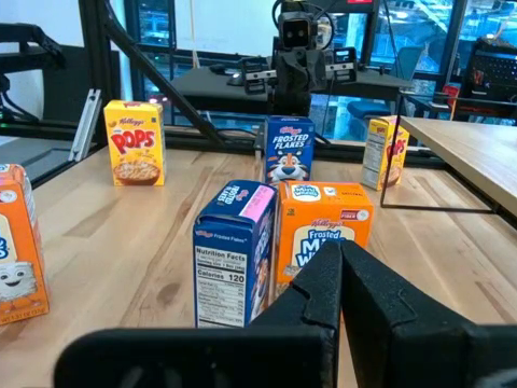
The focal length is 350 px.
(1) Robot: what's my move to the orange box at pixel (x=2, y=287) in my own frame, on all axes? (in centimeters) Format: JSON Use signs: + is right and up and forward.
Solution: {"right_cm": -25.2, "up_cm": -10.6, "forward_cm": 13.2}
(2) What's the camera depth reading for the blue box at pixel (x=289, y=130)? (in centimeters) Format: JSON
Solution: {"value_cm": 52.7}
(3) Which way is the blue box at pixel (x=289, y=130), left or right of the gripper jaws? Format: JSON
Solution: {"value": "left"}
